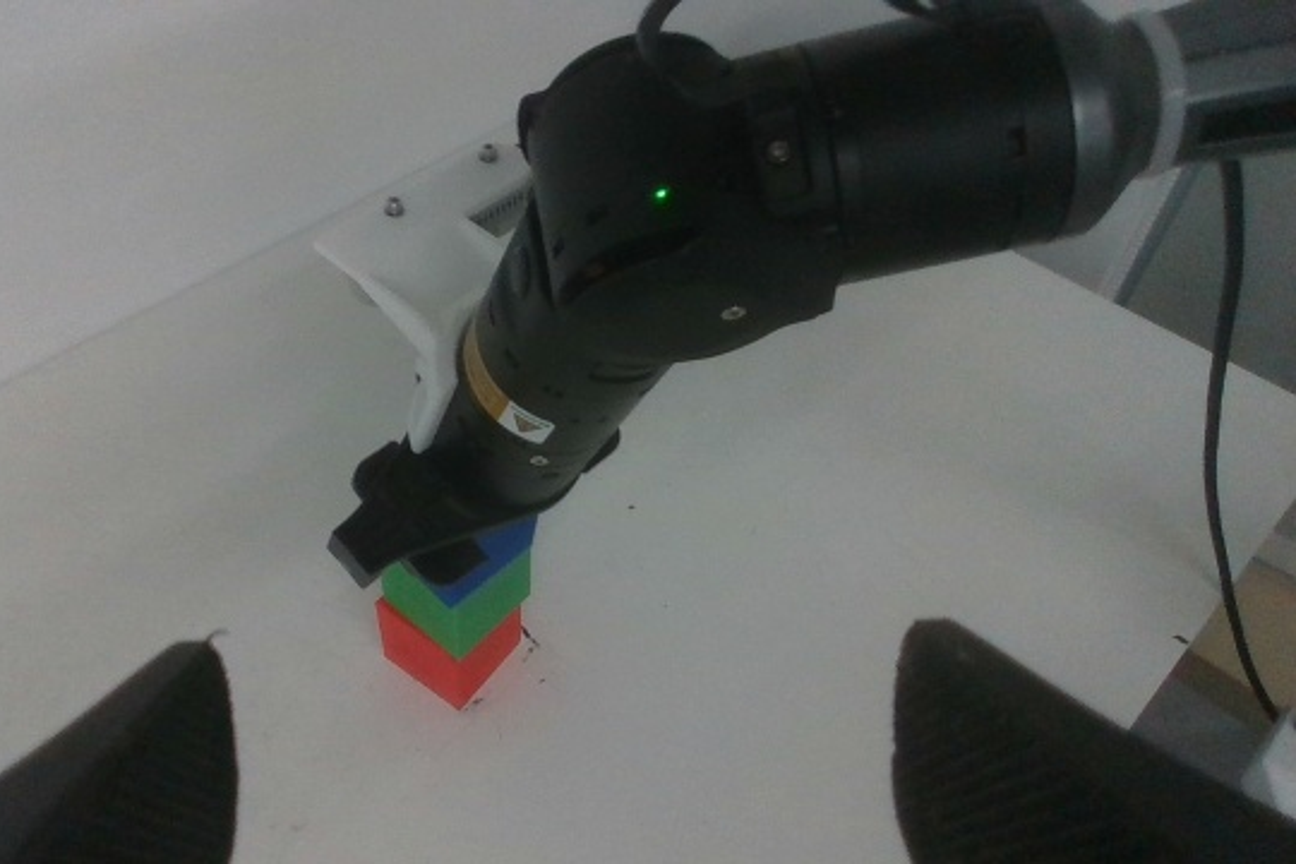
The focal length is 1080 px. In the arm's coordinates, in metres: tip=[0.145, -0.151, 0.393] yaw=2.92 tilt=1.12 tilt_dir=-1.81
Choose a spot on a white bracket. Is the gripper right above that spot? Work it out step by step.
White bracket: at (399, 265)
Spot straight below the gripper: below the picture
Offset right in the picture ≈ -0.042 m
Offset up in the picture ≈ 0.221 m
Picture right, in the arm's axes = (cos(yaw), sin(yaw)) = (cos(2.92), sin(2.92)) = (-0.976, 0.220)
Picture up, in the arm's axes = (-sin(yaw), cos(yaw)) = (-0.220, -0.976)
Move = offset right × picture right + offset up × picture up = -0.042 × (-0.976, 0.220) + 0.221 × (-0.220, -0.976) = (-0.008, -0.225) m
Goal = tip + move = (0.145, -0.151) + (-0.008, -0.225) = (0.137, -0.376) m
Length of the move = √((-0.008)² + (-0.225)²) = 0.225 m
Lined up (within 0.02 m)? 0.225 ≥ 0.02, so no
